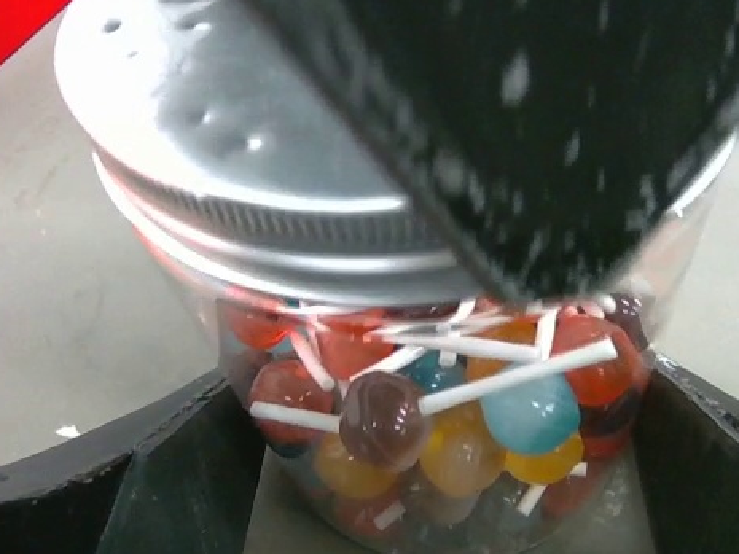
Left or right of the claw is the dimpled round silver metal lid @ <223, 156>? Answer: left
